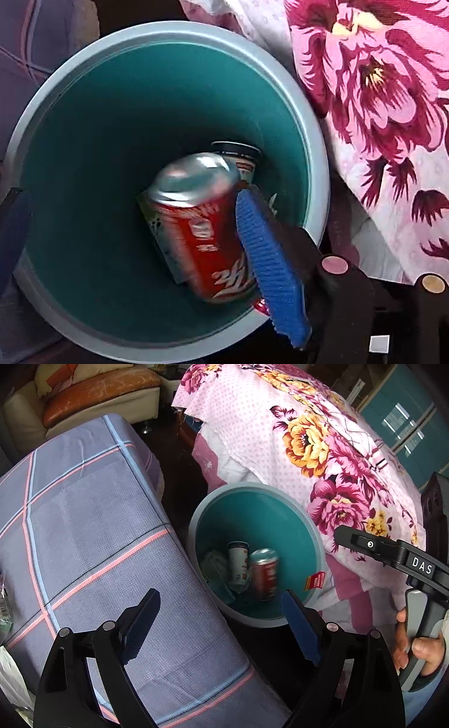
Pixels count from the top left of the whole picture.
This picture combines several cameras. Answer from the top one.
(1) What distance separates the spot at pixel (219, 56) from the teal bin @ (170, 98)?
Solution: I'd say 9.7 cm.
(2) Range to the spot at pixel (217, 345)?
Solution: The depth is 19.9 cm.
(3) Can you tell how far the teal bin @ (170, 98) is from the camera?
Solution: Close to 33.4 cm.
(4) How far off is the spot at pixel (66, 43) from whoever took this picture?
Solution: 43.7 cm, roughly.
